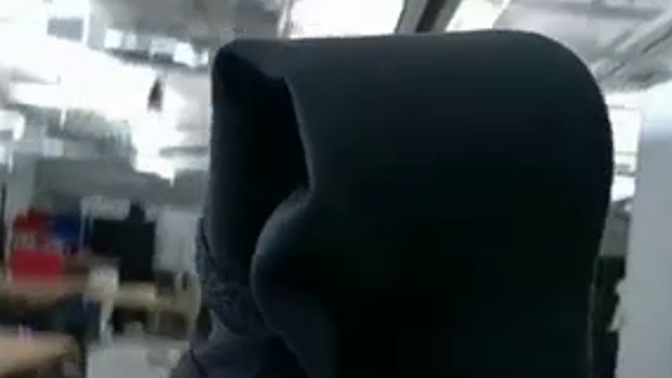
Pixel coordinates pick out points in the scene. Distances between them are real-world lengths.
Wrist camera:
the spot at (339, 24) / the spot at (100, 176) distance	6.4 ft
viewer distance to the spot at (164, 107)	17.9 ft
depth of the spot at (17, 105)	17.1 ft
